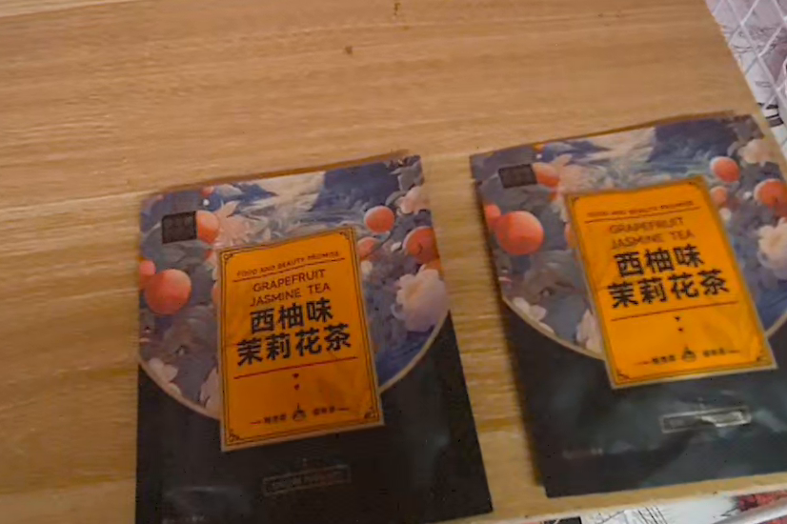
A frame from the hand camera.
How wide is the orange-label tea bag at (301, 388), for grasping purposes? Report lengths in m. That'd be about 0.037m.
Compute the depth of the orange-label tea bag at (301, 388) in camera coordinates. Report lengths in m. Close to 0.155m.
